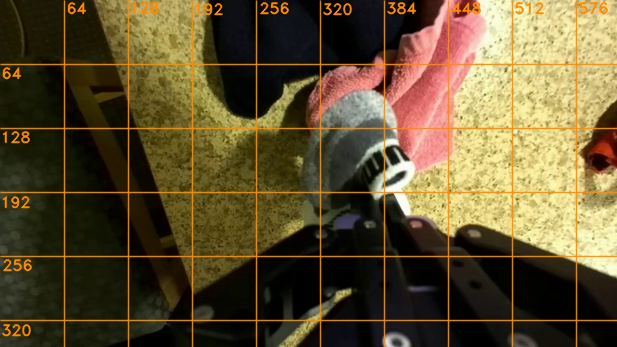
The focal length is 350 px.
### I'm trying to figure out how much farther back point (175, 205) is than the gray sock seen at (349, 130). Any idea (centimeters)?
17.6 cm

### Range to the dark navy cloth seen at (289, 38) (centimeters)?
24.4 cm

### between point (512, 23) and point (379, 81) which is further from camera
point (512, 23)

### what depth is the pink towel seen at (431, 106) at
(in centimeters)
27.0 cm

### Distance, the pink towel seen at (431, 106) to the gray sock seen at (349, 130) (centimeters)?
13.9 cm

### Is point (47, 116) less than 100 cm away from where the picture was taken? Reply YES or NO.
YES

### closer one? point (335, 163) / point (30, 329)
point (335, 163)

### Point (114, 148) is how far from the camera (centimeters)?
61.6 cm

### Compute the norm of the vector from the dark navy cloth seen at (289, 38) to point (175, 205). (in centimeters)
19.0 cm

